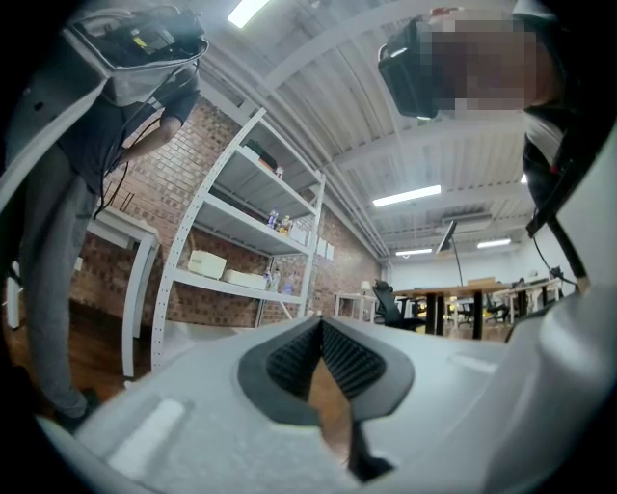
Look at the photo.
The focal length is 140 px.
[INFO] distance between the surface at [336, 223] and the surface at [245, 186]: 2.05 metres
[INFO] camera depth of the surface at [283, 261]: 1.83 metres
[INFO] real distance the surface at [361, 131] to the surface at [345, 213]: 1.77 metres
